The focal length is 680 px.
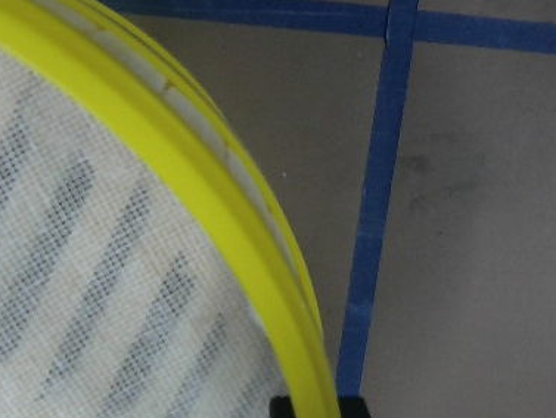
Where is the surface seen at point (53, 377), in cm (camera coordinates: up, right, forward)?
(-3.7, -5.0, 15.3)

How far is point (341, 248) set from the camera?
0.816 ft

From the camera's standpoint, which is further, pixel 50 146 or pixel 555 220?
pixel 555 220

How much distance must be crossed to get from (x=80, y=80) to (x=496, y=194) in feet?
0.59

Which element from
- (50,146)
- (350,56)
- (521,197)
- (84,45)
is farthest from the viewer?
(521,197)

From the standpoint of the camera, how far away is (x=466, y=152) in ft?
0.79

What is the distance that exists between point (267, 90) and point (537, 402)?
0.540 feet

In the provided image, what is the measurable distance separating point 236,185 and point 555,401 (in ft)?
0.70

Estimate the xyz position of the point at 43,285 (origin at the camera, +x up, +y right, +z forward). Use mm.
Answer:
(-16, -50, 147)

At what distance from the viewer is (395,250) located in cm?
25.1

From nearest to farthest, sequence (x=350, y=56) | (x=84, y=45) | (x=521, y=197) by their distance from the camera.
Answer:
1. (x=84, y=45)
2. (x=350, y=56)
3. (x=521, y=197)

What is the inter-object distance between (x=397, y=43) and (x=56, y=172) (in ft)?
0.44

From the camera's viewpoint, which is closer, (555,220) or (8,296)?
(8,296)

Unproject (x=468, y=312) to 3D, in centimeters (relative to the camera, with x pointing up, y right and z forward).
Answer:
(-3.9, 7.2, 26.1)

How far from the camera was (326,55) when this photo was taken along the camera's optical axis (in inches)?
8.97

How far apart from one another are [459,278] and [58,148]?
0.551 ft

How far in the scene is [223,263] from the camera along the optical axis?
14.2 cm

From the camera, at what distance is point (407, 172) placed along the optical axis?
0.795ft

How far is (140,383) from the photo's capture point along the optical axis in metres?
0.15

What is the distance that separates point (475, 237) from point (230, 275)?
13.6 cm

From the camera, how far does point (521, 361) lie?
0.882 ft

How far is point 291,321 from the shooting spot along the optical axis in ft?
0.40

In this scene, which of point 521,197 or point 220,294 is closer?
point 220,294
